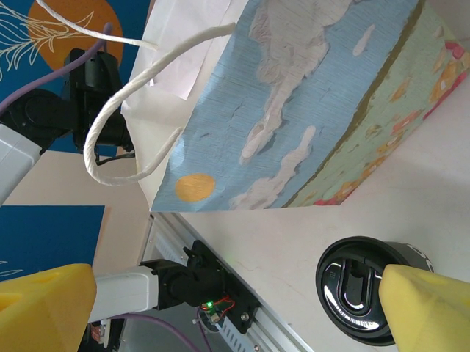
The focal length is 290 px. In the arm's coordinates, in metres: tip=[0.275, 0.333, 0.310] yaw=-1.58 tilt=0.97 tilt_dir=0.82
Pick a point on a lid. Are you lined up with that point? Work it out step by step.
Lid: at (353, 263)
Spot straight below the gripper: (448, 235)
Offset right in the image ≈ -0.044 m
Offset up in the image ≈ -0.020 m
Image right, in the arm's axes = (cos(yaw), sin(yaw)) = (cos(-1.58), sin(-1.58)) = (-0.009, -1.000)
Image up, in the arm's axes = (-sin(yaw), cos(yaw)) = (1.000, -0.009)
Move = offset right × image right + offset up × image up = -0.044 × (-0.009, -1.000) + (-0.020) × (1.000, -0.009) = (-0.020, 0.044) m
Target = tip + move = (0.275, 0.333) + (-0.020, 0.044) = (0.255, 0.377) m
Distance to move = √((-0.020)² + 0.044²) = 0.048 m
Lined up (within 0.02 m)? 0.048 ≥ 0.02, so no
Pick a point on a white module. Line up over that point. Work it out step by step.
White module: at (20, 155)
Spot straight below the gripper: (448, 235)
Offset right in the image ≈ -0.328 m
Offset up in the image ≈ 0.083 m
Image right, in the arm's axes = (cos(yaw), sin(yaw)) = (cos(-1.58), sin(-1.58)) = (-0.009, -1.000)
Image up, in the arm's axes = (-sin(yaw), cos(yaw)) = (1.000, -0.009)
Move = offset right × image right + offset up × image up = -0.328 × (-0.009, -1.000) + 0.083 × (1.000, -0.009) = (0.086, 0.327) m
Target = tip + move = (0.275, 0.333) + (0.086, 0.327) = (0.361, 0.660) m
Distance to move = √(0.086² + 0.327²) = 0.338 m
Lined up to begin with (within 0.02 m)? 0.338 ≥ 0.02, so no
